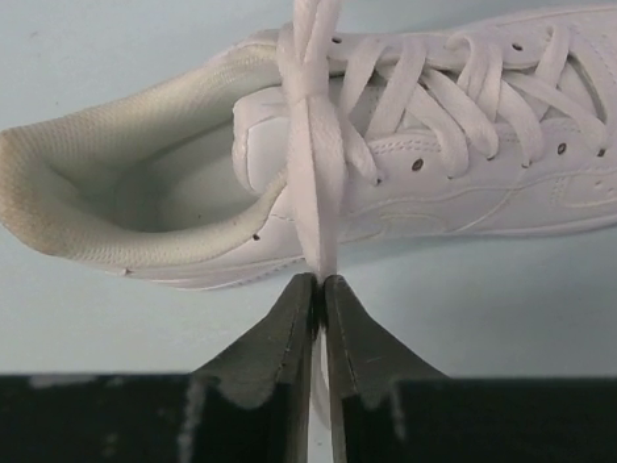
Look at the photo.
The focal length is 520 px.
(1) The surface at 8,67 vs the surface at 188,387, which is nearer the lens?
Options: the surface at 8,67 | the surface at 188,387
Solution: the surface at 188,387
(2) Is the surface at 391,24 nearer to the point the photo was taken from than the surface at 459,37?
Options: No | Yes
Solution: No
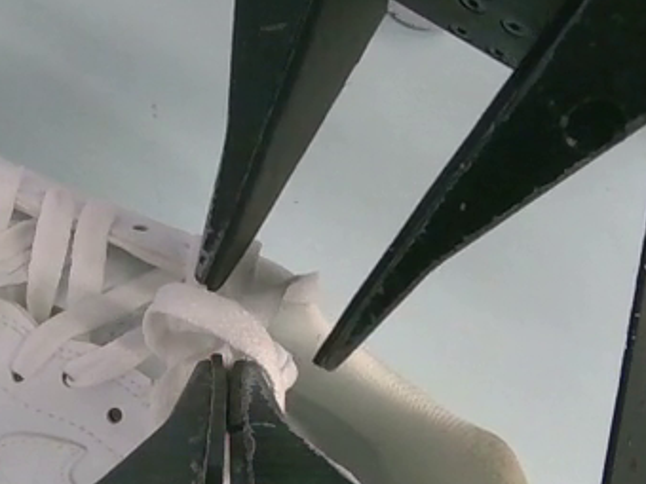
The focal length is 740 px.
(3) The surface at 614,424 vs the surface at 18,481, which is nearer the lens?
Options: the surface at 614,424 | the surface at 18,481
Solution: the surface at 18,481
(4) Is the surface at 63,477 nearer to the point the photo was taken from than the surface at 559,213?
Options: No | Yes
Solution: Yes
